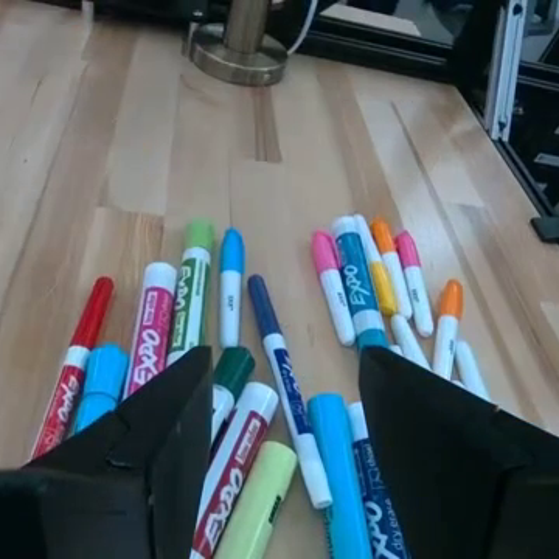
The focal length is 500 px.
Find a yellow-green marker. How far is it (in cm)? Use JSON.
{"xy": [264, 489], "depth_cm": 20.8}
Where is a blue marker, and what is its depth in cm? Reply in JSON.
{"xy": [275, 347], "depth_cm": 26.2}
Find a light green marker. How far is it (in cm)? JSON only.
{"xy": [196, 264], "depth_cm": 28.2}
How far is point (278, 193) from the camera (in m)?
0.374
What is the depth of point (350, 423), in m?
0.241
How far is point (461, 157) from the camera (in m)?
0.472
